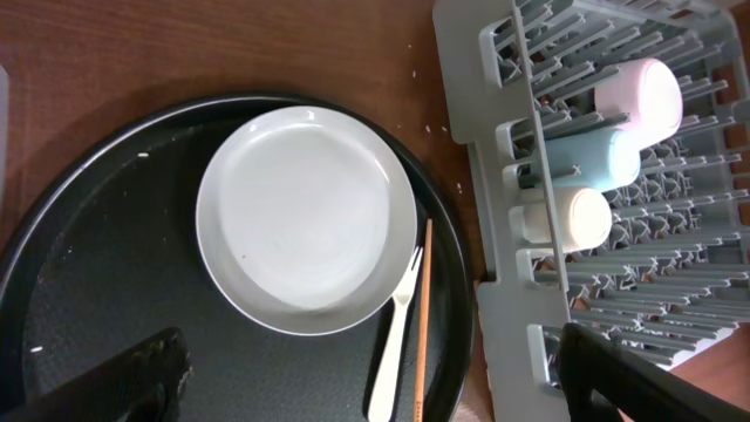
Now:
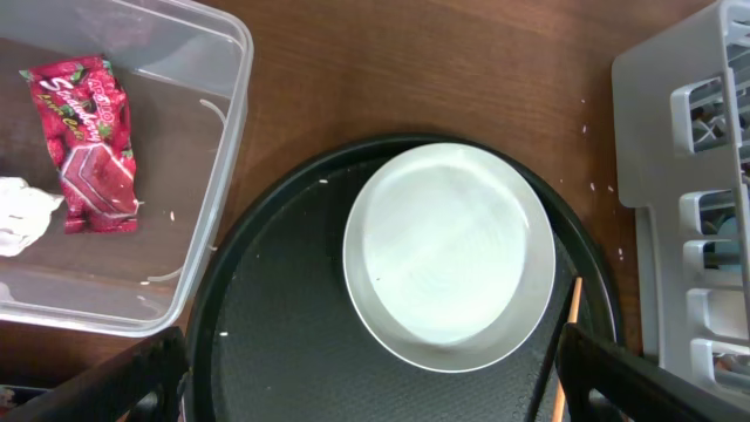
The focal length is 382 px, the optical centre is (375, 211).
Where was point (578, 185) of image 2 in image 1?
[416, 130]
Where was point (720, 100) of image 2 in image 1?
[515, 38]
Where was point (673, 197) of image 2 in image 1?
[490, 129]
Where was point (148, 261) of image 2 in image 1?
out of view
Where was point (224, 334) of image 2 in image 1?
[37, 349]
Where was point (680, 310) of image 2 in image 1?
[506, 228]
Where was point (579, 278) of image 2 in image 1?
[429, 219]
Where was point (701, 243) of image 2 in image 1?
[515, 167]
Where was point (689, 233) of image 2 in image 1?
[505, 160]
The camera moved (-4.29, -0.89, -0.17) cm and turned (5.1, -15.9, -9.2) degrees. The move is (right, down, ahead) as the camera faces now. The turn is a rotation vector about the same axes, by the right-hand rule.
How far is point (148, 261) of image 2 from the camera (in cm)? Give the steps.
Same point in image 1: out of view, so can't triangulate
Depth ≈ 28.2 cm
